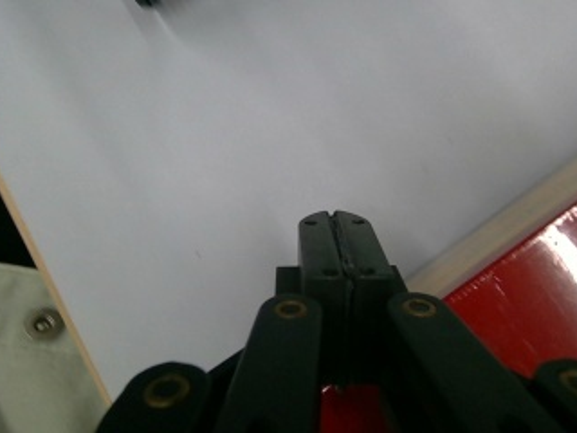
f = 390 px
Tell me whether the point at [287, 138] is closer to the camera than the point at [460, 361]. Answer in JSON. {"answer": false}
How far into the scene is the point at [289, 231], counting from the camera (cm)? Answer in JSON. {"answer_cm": 15.3}
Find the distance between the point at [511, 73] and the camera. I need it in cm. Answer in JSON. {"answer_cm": 14.8}
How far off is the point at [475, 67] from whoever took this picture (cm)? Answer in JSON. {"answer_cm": 14.9}
